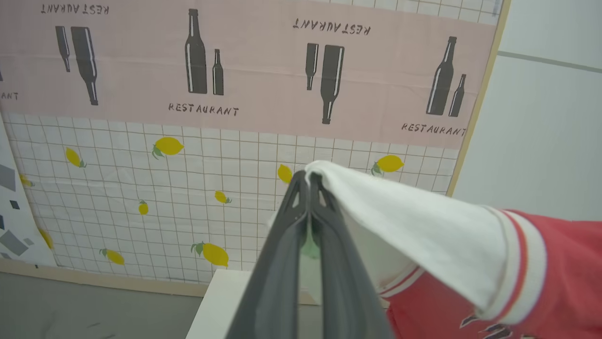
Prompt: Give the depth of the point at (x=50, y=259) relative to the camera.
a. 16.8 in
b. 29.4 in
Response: b. 29.4 in

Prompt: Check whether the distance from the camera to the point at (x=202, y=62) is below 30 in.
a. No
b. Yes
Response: b. Yes

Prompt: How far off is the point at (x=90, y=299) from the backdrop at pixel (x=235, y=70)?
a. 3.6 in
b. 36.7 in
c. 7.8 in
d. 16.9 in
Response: b. 36.7 in

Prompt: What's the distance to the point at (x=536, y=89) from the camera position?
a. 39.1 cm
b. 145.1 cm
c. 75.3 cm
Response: c. 75.3 cm

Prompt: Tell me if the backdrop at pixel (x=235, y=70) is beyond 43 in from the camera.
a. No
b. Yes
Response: a. No

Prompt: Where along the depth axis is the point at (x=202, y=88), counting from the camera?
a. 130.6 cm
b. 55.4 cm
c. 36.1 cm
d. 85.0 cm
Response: b. 55.4 cm

